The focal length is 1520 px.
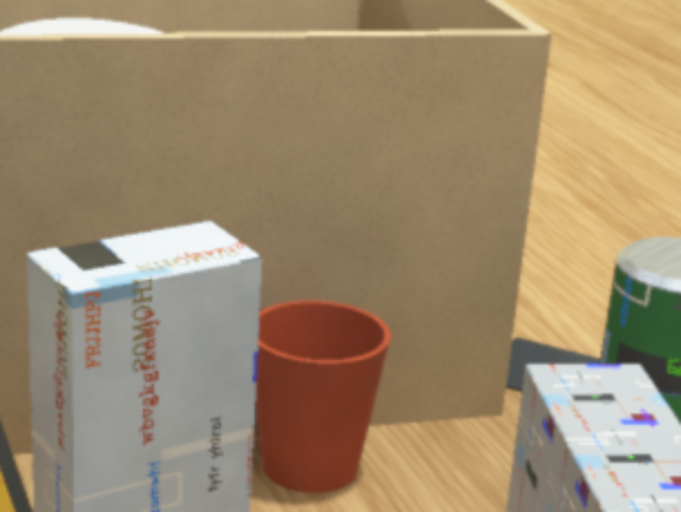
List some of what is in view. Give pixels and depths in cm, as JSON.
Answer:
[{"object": "can", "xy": [677, 325], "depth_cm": 75.2}, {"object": "cup", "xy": [315, 396], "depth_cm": 74.2}, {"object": "box", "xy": [144, 419], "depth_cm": 62.6}]

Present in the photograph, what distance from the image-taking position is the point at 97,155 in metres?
0.74

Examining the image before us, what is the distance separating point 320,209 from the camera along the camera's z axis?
78.1cm

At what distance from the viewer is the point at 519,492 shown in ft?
2.35

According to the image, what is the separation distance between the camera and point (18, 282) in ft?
2.46

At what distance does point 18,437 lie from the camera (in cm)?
78.4

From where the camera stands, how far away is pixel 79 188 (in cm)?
74.1
